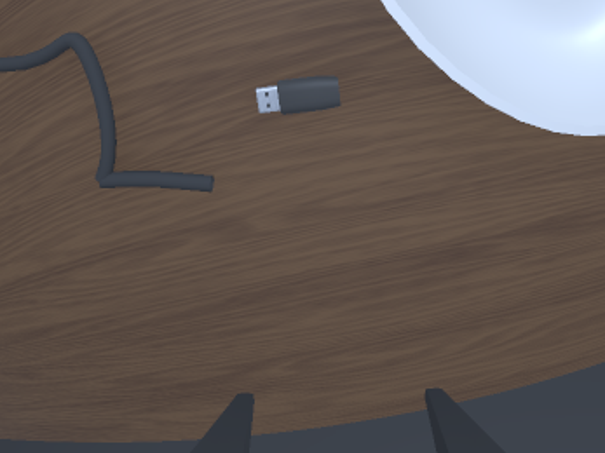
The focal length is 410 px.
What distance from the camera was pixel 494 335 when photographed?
0.553ft

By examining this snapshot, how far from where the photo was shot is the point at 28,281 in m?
0.167

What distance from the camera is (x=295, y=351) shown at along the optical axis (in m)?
0.176

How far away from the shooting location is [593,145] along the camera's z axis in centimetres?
12.8

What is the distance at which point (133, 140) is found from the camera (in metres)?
0.137

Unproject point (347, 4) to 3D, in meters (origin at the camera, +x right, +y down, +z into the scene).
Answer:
(0.014, -0.070, 0.115)

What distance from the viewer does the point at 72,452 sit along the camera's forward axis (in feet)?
1.336

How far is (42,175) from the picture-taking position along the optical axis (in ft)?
0.470

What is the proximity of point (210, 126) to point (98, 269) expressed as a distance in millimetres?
82

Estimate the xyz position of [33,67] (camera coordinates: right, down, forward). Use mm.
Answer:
(-97, -61, 121)

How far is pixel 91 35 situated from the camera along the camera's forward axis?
0.394 ft

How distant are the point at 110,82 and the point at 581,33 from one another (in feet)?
0.530

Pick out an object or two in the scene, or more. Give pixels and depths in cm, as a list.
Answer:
- plug [300,94]: 12.1 cm

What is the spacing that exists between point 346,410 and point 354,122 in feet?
0.466
